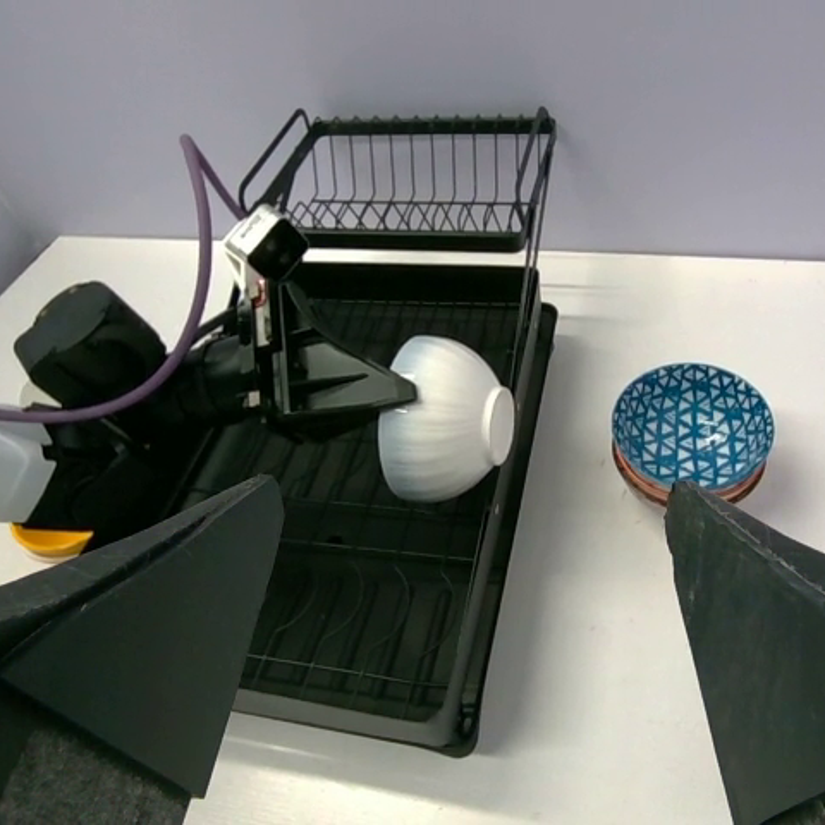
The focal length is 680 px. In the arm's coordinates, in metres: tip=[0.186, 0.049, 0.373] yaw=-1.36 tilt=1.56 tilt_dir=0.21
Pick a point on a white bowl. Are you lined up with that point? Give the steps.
White bowl: pixel (442, 442)
Where the gripper would land if lowered straight down: (565, 803)
Offset right in the picture ≈ -0.061 m
Offset up in the picture ≈ 0.184 m
Picture right, in the arm's axes = (cos(yaw), sin(yaw)) = (cos(-1.36), sin(-1.36)) = (0.209, -0.978)
Picture up, in the arm's axes = (-sin(yaw), cos(yaw)) = (0.978, 0.209)
Move = offset right * picture right + offset up * picture up = -0.061 * (0.209, -0.978) + 0.184 * (0.978, 0.209) = (0.167, 0.098) m
Goal = tip + move = (0.186, 0.049) + (0.167, 0.098) = (0.353, 0.147) m
Distance to move = sqrt(0.167^2 + 0.098^2) = 0.194 m
Lined up (within 0.02 m)? 0.194 >= 0.02, so no
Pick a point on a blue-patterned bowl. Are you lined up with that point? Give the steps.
Blue-patterned bowl: pixel (691, 421)
Where the gripper would land if lowered straight down: (565, 803)
Offset right in the picture ≈ 0.120 m
Offset up in the picture ≈ 0.267 m
Picture right, in the arm's axes = (cos(yaw), sin(yaw)) = (cos(-1.36), sin(-1.36)) = (0.209, -0.978)
Picture up, in the arm's axes = (-sin(yaw), cos(yaw)) = (0.978, 0.209)
Move = offset right * picture right + offset up * picture up = 0.120 * (0.209, -0.978) + 0.267 * (0.978, 0.209) = (0.286, -0.062) m
Goal = tip + move = (0.186, 0.049) + (0.286, -0.062) = (0.472, -0.013) m
Distance to move = sqrt(0.286^2 + (-0.062)^2) = 0.293 m
Lined up (within 0.02 m)? 0.293 >= 0.02, so no
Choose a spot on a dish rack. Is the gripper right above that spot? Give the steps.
Dish rack: pixel (373, 635)
Where the gripper would land if lowered straight down: (565, 803)
Offset right in the picture ≈ -0.133 m
Offset up in the picture ≈ 0.107 m
Picture right, in the arm's axes = (cos(yaw), sin(yaw)) = (cos(-1.36), sin(-1.36)) = (0.209, -0.978)
Picture up, in the arm's axes = (-sin(yaw), cos(yaw)) = (0.978, 0.209)
Move = offset right * picture right + offset up * picture up = -0.133 * (0.209, -0.978) + 0.107 * (0.978, 0.209) = (0.077, 0.152) m
Goal = tip + move = (0.186, 0.049) + (0.077, 0.152) = (0.263, 0.201) m
Distance to move = sqrt(0.077^2 + 0.152^2) = 0.170 m
Lined up (within 0.02 m)? 0.170 >= 0.02, so no
